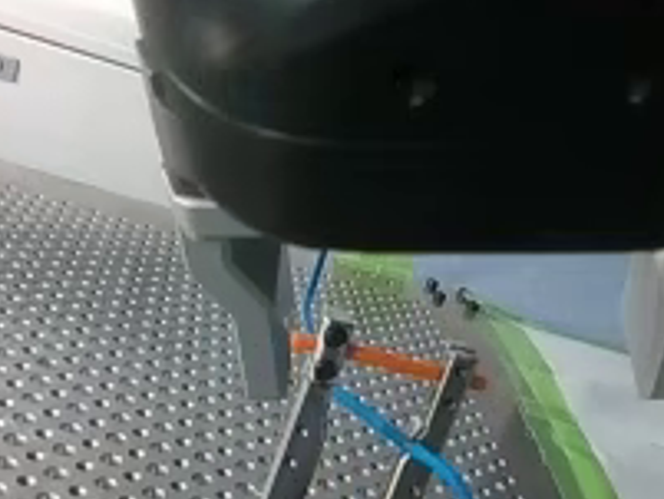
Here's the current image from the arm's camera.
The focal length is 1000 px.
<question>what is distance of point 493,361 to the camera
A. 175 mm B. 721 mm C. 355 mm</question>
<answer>B</answer>
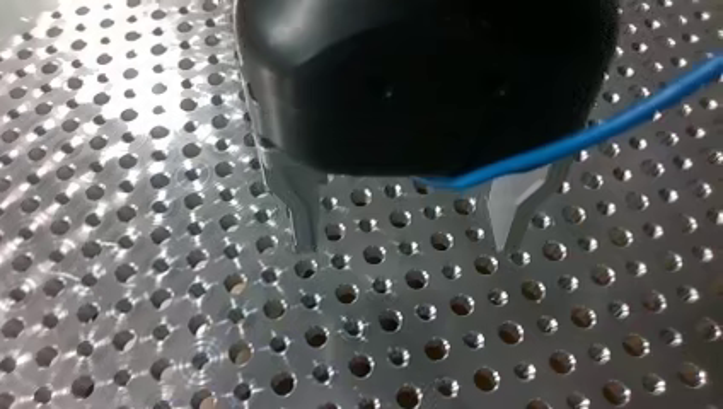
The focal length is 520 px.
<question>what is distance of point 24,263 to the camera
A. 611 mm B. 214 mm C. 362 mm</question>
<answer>B</answer>
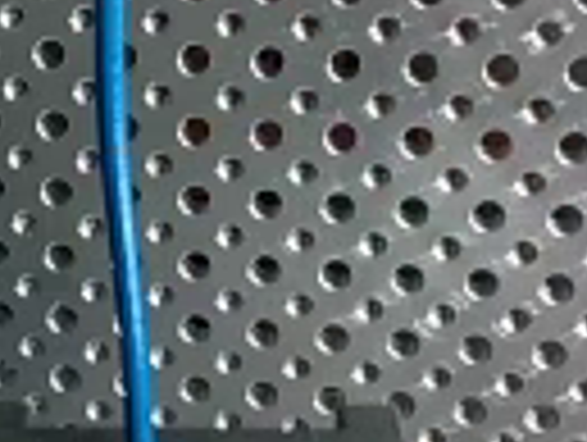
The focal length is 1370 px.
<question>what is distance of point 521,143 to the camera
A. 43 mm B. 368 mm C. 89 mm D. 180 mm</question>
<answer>B</answer>
